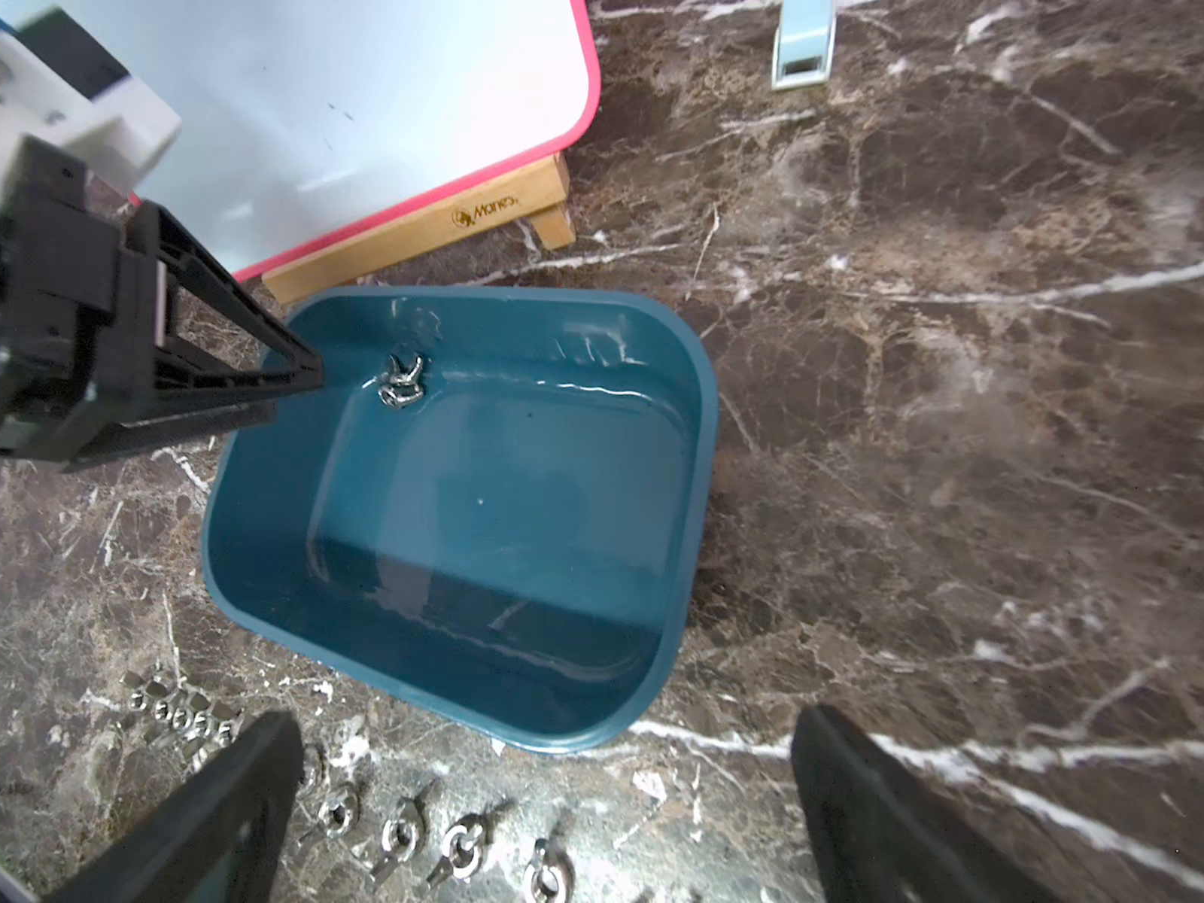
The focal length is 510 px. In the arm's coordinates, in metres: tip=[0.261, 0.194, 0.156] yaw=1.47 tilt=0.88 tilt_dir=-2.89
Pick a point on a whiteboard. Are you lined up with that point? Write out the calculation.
Whiteboard: at (350, 107)
Where the gripper would land if lowered vertically: (632, 706)
Error right in the picture: about -0.120 m
Error up in the picture: about 0.254 m
Picture right, in the arm's axes = (cos(yaw), sin(yaw)) = (cos(1.47), sin(1.47)) = (0.101, 0.995)
Picture up, in the arm's axes = (-sin(yaw), cos(yaw)) = (-0.995, 0.101)
Move = error right * picture right + error up * picture up = -0.120 * (0.101, 0.995) + 0.254 * (-0.995, 0.101) = (-0.265, -0.094) m
Target = tip + move = (0.261, 0.194) + (-0.265, -0.094) = (-0.004, 0.100) m
Length of the move = sqrt((-0.265)^2 + (-0.094)^2) = 0.281 m
Lined up (within 0.02 m)? 0.281 >= 0.02, so no
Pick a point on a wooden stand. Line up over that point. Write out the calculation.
Wooden stand: at (525, 193)
Where the gripper would land if lowered vertically: (632, 706)
Error right in the picture: about -0.043 m
Error up in the picture: about 0.219 m
Picture right, in the arm's axes = (cos(yaw), sin(yaw)) = (cos(1.47), sin(1.47)) = (0.101, 0.995)
Picture up, in the arm's axes = (-sin(yaw), cos(yaw)) = (-0.995, 0.101)
Move = error right * picture right + error up * picture up = -0.043 * (0.101, 0.995) + 0.219 * (-0.995, 0.101) = (-0.222, -0.021) m
Target = tip + move = (0.261, 0.194) + (-0.222, -0.021) = (0.039, 0.173) m
Length of the move = sqrt((-0.222)^2 + (-0.021)^2) = 0.223 m
Already lined up (within 0.02 m)? 0.223 >= 0.02, so no
